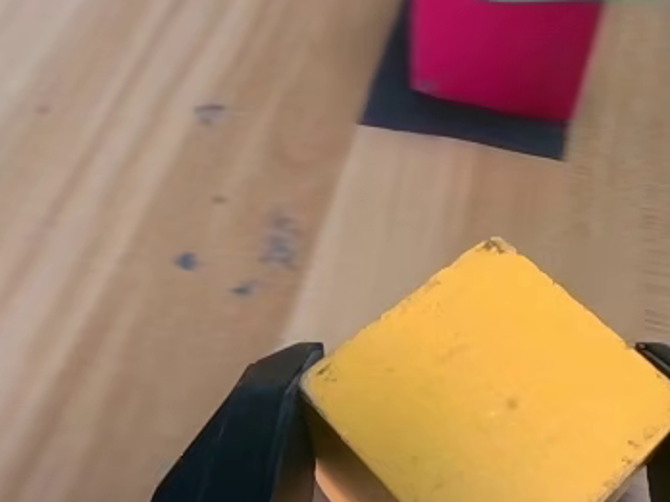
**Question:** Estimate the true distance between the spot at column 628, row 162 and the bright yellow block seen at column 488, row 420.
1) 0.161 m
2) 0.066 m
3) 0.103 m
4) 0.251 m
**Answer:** 3)

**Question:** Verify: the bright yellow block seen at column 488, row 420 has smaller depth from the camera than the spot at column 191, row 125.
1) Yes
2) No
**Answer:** 1)

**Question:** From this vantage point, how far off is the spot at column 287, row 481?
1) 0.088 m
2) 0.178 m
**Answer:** 1)

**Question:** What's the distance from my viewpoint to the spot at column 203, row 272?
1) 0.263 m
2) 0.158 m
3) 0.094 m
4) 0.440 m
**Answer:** 2)

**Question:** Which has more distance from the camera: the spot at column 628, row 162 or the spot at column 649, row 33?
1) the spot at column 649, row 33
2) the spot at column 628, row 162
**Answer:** 1)

